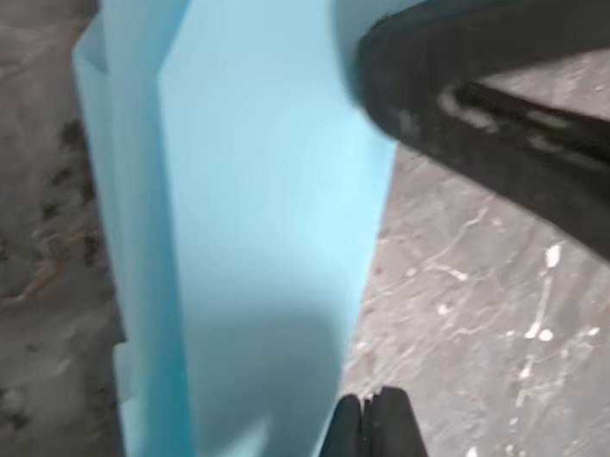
- At what distance from the camera does the spot at pixel (534,26) appear in cm?
- 7.0 centimetres.
- need distance the spot at pixel (215,350) to the spot at pixel (453,320)
Use cm.
- 5.4 centimetres.
- Tell me how far into the scene the spot at pixel (44,3) sits, measured from the camera. Use cm.
- 7.3 centimetres.
- Tell me the distance between the camera and the spot at pixel (390,378). Use cm.
- 12.5 centimetres.
- Give me the difference in range between the spot at pixel (207,330) and the spot at pixel (129,6), the first being farther. Use cm.
- 2.2 centimetres.
- Is the camera closer to the spot at pixel (215,350) than to the spot at pixel (453,320)?
- Yes.
- distance from the spot at pixel (44,3) to the spot at pixel (129,6) in cm?
- 1.0 centimetres.
